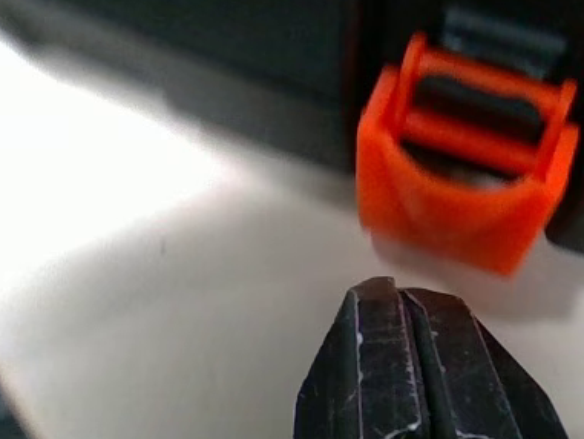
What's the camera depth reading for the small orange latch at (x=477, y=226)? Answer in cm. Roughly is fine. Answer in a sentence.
The small orange latch at (x=477, y=226) sits about 8 cm away.
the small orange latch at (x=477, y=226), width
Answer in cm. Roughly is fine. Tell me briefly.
Best guess: 3 cm.
